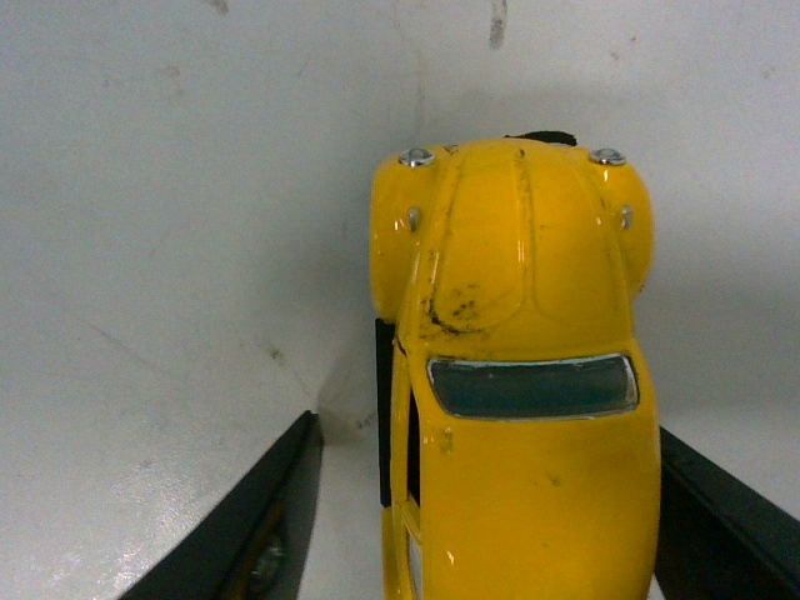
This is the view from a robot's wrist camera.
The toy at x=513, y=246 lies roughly 0.042 meters from the fingertips.
